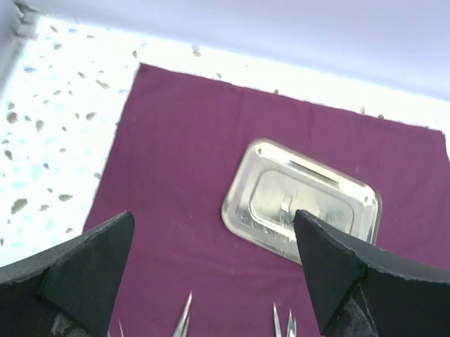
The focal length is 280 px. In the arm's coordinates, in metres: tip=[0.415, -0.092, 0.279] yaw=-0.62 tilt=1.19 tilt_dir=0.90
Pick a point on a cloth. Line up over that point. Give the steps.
Cloth: at (188, 126)
Spot straight below the gripper: (194, 248)
Gap right in the picture ≈ -0.019 m
Gap up in the picture ≈ 0.193 m
Picture right, in the arm's axes = (cos(yaw), sin(yaw)) = (cos(-0.62), sin(-0.62)) = (0.814, -0.581)
Picture up, in the arm's axes = (-sin(yaw), cos(yaw)) = (0.581, 0.814)
Move = gap right * picture right + gap up * picture up = -0.019 * (0.814, -0.581) + 0.193 * (0.581, 0.814) = (0.097, 0.168) m
New position = tip + move = (0.415, -0.092) + (0.097, 0.168) = (0.512, 0.076) m
Length of the move = sqrt(0.097^2 + 0.168^2) = 0.194 m
Lined up before moving (within 0.02 m)? 0.194 >= 0.02, so no
